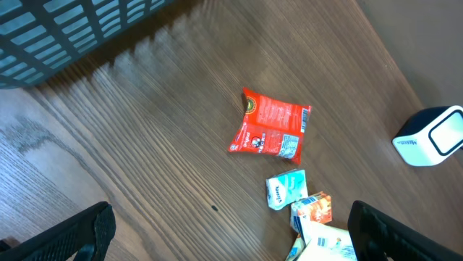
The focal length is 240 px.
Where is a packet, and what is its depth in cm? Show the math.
Location: (272, 130)
Edges: (264, 153), (277, 100)
Size in the image = √((277 - 264)² + (153 - 100)²) = 55 px
True size ≈ 9.0 cm
Depth = focal length × true size / size in the image = 240 × 9.0 / 55 = 39.3 cm
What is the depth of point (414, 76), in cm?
54.4
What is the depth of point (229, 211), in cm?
39.3
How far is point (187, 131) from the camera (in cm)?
37.8
